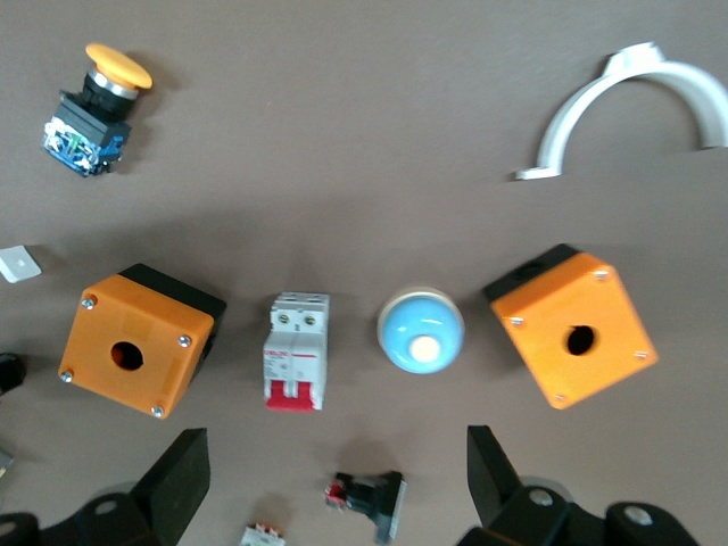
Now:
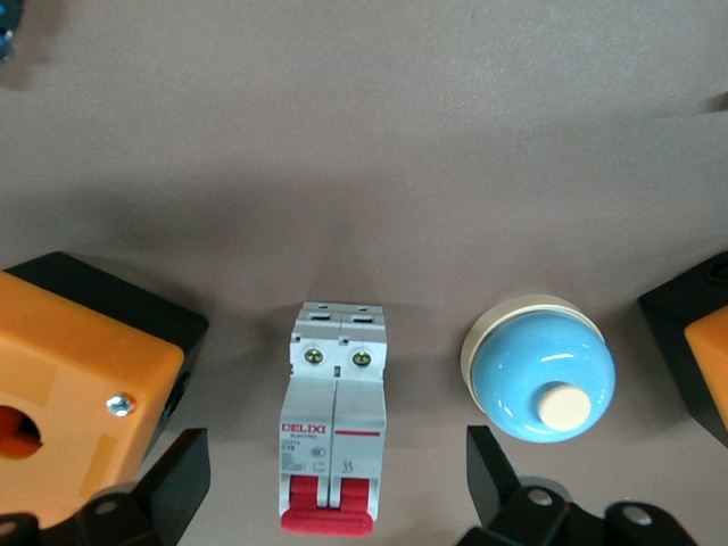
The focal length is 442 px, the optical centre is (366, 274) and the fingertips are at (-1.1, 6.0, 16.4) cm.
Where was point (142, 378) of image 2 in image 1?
[194, 328]
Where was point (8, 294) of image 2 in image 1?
[122, 284]
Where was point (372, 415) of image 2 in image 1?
[312, 347]
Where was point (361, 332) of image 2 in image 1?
[310, 306]
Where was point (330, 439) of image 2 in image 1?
[290, 359]
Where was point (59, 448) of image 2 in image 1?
[152, 365]
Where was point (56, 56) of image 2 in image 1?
[145, 156]
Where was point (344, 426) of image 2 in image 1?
[297, 351]
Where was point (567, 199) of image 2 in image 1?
[436, 229]
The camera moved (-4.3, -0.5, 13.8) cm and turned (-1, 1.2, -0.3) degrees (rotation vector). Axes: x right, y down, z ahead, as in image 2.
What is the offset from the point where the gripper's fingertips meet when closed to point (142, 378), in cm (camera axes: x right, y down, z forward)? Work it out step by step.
Same point in image 1: (194, 328)
Lens distortion: small
Corrected for the turn = (194, 328) rotated by (1, -1.2, 0.3) degrees = (183, 320)
Shift in y = 320 − 378 = -58 px
Pixels from centre = 320 − 274 = 46 px
Depth = (focal length × move down − pixels from centre × move ahead) / shift = (442 × (-0.5) − 46 × 13.8) / (-58) = (-221 − 634.8) / (-58) = -855.8 / (-58) = 14.8 cm
Right of the camera = (x − centre x) × depth / focal length = (142 − 366) × 14.8 / 442 = -7.5 cm
Down from the camera = (y − centre y) × depth / focal length = (378 − 274) × 14.8 / 442 = 3.5 cm
Offset = (right, down, depth) − fingertips = (-7.5, 3.5, 14.8) − (-1.1, 6.0, 16.4) = (-6.4, -2.5, -1.6) cm
Between the fingers? no
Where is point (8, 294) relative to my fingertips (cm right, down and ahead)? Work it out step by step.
Same point in image 1: (122, 284)
Lens distortion: small
Corrected for the turn = (122, 284) rotated by (1, -1.2, 0.3) degrees = (110, 275)
Shift in x = 110 − 8 = 102 px
Pixels from centre = 110 − 366 = -256 px
Depth = (focal length × move right − pixels from centre × move ahead) / shift = (442 × (-4.3) − (-256) × 13.8) / 102 = (-1900.6 − (-3532.8)) / 102 = 1632.2 / 102 = 16.0 cm
Right of the camera = (x − centre x) × depth / focal length = (8 − 366) × 16.0 / 442 = -13.0 cm
Down from the camera = (y − centre y) × depth / focal length = (294 − 274) × 16.0 / 442 = 0.7 cm
Offset = (right, down, depth) − fingertips = (-13.0, 0.7, 16.0) − (-1.1, 6.0, 16.4) = (-11.9, -5.3, -0.4) cm
Between the fingers? no
